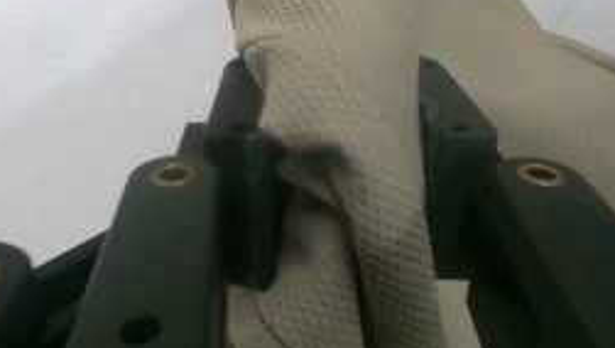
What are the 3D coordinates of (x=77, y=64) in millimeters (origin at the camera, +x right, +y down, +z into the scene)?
(-78, -37, 176)

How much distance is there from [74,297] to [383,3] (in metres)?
0.07

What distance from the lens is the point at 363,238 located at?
8.0 centimetres

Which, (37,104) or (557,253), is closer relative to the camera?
(557,253)

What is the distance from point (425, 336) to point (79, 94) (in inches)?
5.39

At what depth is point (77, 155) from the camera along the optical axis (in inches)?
6.42

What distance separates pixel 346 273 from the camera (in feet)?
0.28

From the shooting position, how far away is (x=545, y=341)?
62 millimetres

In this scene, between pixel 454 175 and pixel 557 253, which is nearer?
pixel 557 253

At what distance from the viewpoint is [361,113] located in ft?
0.27

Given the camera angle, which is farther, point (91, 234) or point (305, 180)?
point (91, 234)

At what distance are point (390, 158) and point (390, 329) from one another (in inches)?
1.09

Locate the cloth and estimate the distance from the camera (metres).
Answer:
(349,99), 0.081 metres

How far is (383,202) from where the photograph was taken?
0.08m

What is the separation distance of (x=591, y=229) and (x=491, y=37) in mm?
97

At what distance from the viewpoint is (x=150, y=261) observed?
0.201ft

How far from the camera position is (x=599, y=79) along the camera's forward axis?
14.5cm

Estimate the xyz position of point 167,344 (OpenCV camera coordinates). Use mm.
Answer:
(-13, 16, 51)
